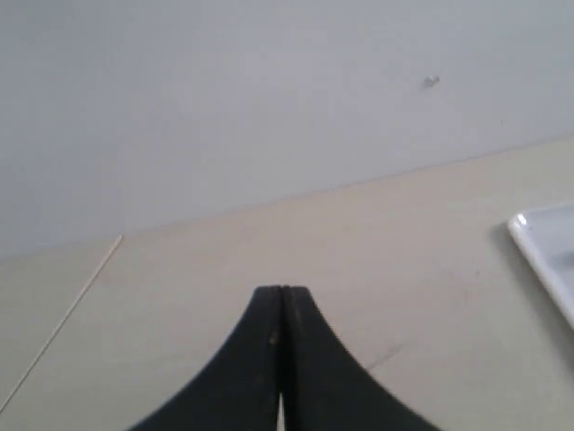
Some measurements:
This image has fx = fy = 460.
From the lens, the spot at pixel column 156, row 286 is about 0.595 metres away.
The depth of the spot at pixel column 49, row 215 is 0.750 metres.
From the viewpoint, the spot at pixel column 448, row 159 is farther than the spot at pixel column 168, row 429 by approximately 0.624 metres.
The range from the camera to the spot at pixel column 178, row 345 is 0.480 metres.
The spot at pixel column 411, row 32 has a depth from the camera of 0.606 metres.
